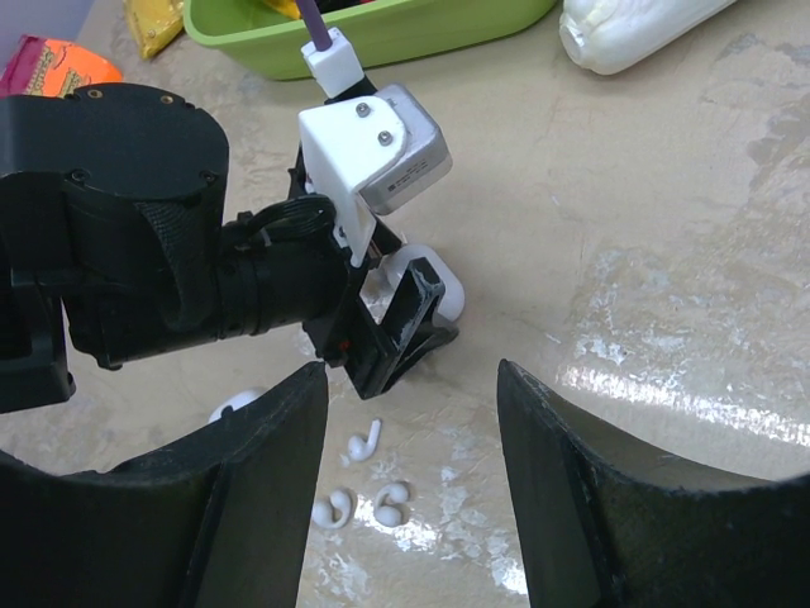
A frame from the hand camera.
the green tray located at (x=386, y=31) distance (gripper tips) = 33.3 cm
